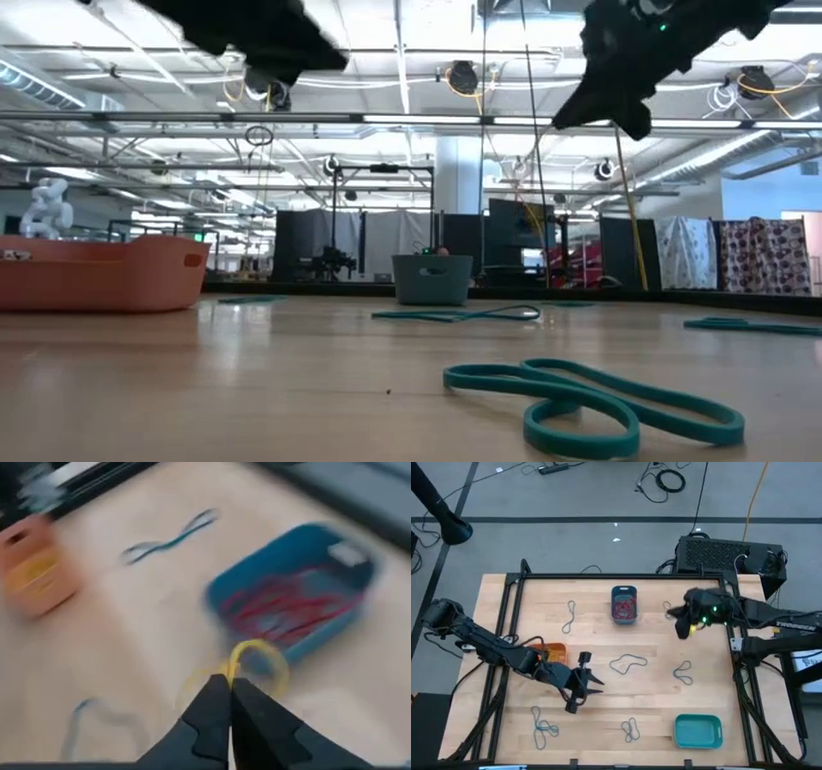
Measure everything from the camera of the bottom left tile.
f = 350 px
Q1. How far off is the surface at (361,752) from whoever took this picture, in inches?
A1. 10.9 in

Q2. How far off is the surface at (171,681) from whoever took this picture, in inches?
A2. 14.2 in

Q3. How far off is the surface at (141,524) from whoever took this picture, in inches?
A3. 21.5 in

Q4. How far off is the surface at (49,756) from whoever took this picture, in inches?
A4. 13.4 in

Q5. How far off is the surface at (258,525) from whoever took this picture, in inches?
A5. 18.8 in

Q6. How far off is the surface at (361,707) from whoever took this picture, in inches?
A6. 11.8 in

